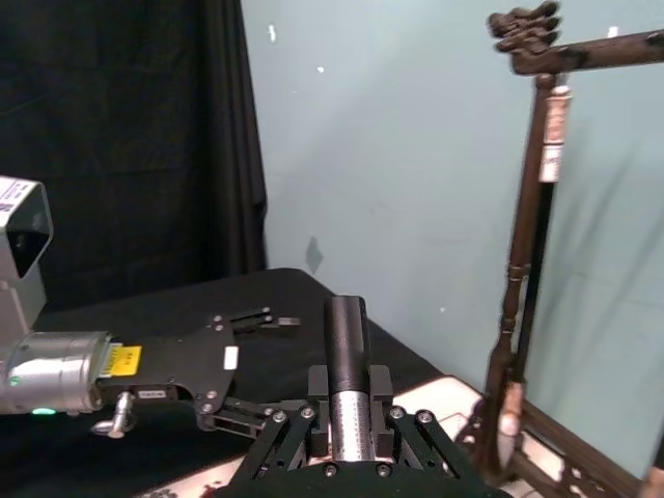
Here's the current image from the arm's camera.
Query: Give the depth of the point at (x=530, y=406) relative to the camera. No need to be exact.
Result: Estimated at 0.29 meters.
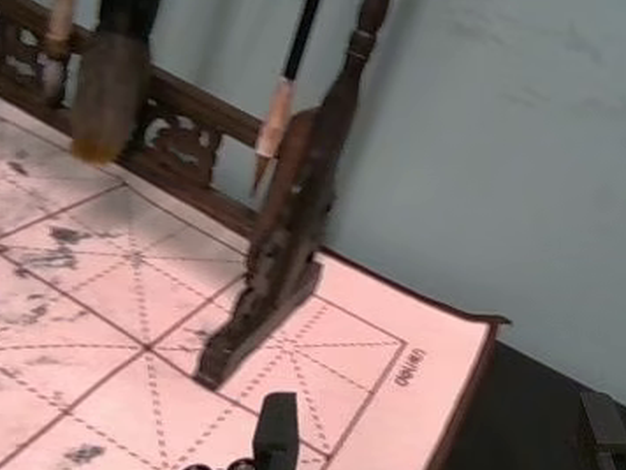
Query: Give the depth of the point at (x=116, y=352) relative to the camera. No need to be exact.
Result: Estimated at 0.33 meters.
